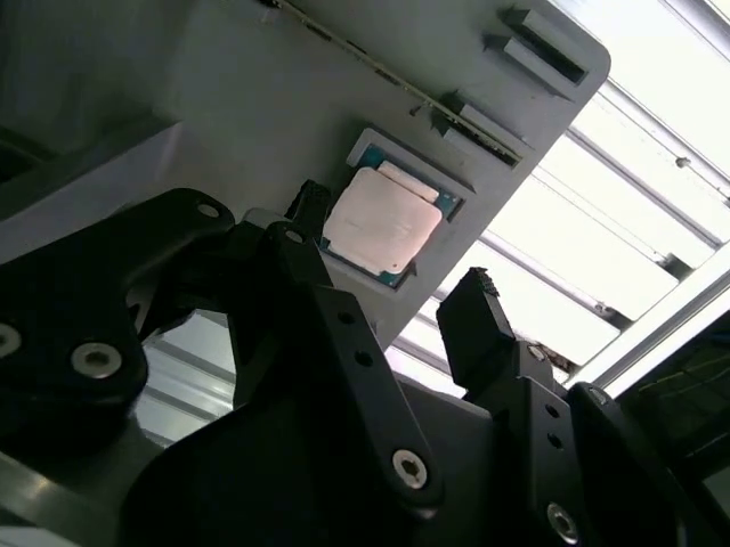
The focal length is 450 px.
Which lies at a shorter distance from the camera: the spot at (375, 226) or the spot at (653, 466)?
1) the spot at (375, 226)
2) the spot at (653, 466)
2)
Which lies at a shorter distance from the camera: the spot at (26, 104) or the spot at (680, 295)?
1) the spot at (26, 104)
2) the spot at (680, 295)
1)
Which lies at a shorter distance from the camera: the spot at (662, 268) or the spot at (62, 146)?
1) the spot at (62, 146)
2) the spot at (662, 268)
1)
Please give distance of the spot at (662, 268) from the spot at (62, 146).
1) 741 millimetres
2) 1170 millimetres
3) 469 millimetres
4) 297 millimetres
4)
